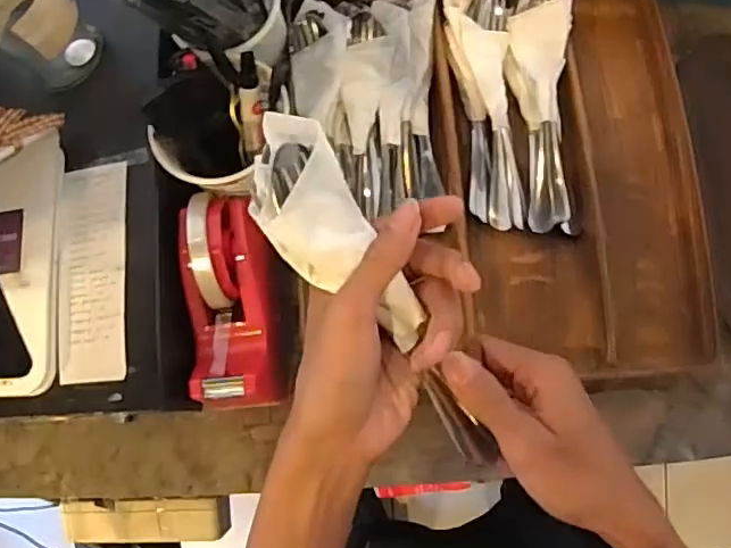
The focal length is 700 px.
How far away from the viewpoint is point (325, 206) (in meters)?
0.338

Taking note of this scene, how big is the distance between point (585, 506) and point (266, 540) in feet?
0.542

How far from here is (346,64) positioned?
1.880 feet

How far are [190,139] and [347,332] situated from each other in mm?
250

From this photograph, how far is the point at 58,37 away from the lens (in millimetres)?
467

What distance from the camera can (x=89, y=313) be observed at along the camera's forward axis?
0.492 m

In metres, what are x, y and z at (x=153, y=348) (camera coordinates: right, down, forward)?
(-0.152, 0.051, 0.485)

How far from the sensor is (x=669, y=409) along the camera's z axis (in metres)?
0.536

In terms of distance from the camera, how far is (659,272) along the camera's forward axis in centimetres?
55.9

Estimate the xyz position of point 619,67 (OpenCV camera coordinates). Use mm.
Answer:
(232, -197, 600)

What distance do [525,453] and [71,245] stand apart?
14.56 inches

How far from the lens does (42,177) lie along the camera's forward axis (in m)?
0.508

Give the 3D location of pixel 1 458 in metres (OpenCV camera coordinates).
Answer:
(-0.352, 0.168, 0.589)

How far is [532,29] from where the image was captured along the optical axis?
55.9 cm

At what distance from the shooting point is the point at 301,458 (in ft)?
1.103
